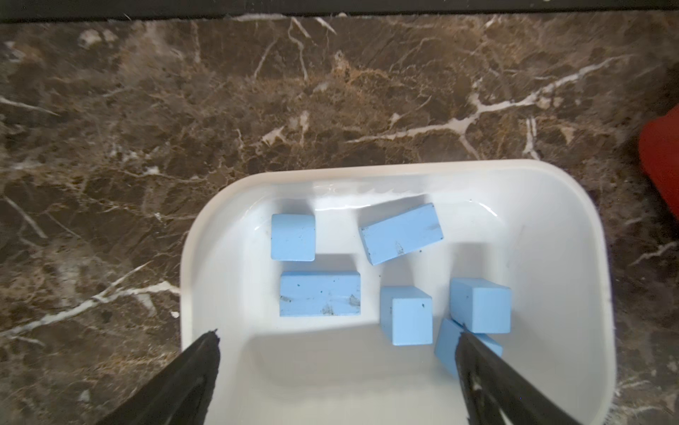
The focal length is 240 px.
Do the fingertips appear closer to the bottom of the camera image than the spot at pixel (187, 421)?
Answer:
No.
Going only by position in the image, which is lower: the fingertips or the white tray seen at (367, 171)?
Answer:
The fingertips.
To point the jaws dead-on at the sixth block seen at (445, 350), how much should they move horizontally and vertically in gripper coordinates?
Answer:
Right by 84 mm / down by 86 mm.
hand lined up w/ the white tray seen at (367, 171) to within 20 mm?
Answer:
No.
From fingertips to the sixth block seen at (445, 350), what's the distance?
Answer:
133 mm.
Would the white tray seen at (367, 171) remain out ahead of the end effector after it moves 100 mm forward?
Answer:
No.
